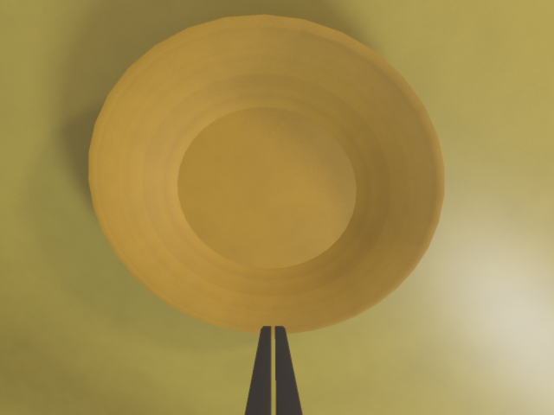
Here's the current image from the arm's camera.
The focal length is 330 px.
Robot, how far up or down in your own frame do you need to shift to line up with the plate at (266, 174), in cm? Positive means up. +0.9
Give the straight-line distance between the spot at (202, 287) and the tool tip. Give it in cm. 11.7
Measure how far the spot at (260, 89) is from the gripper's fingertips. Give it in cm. 10.4
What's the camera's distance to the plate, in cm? 16.9
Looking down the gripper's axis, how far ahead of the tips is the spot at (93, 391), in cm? 11.7
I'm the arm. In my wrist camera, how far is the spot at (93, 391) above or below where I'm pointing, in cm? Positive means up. -19.2
